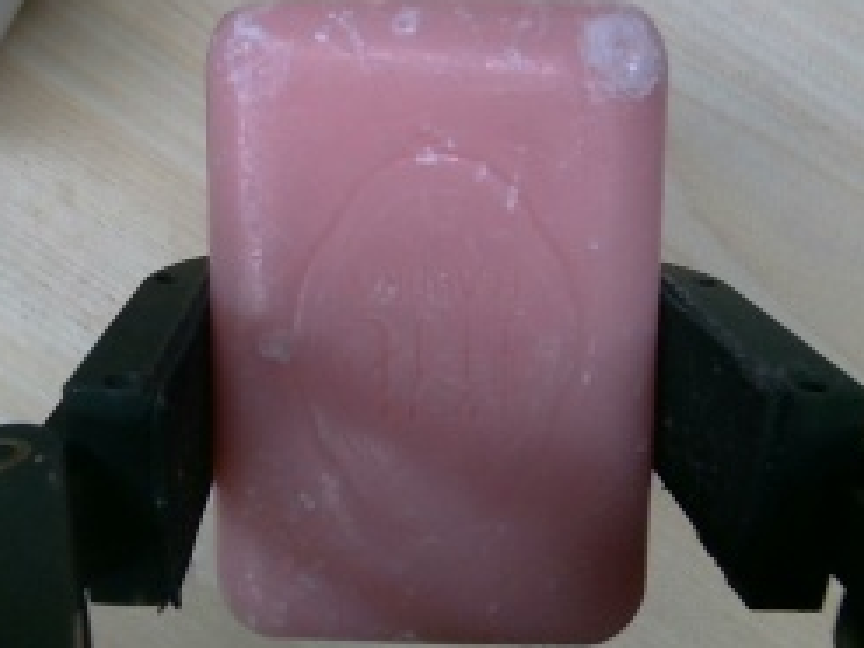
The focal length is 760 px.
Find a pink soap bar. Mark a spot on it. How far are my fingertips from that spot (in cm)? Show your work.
Where the fingertips would meet: at (418, 324), depth: about 11.2 cm
Pink soap bar: at (438, 127), depth: about 8.0 cm
Ahead = object depth - fingertip depth = 8.0 - 11.2 = -3.2 cm
Right of the fingertips: about 0.0 cm
Down from the fingertips: about -2.3 cm
Distance = sqrt(ahead^2 + right^2 + down^2) = sqrt((-3.2)^2 + 0.0^2 + (-2.3)^2) = 3.9 cm
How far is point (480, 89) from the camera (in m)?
0.079
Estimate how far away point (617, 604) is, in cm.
8.6
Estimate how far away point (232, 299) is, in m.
0.084
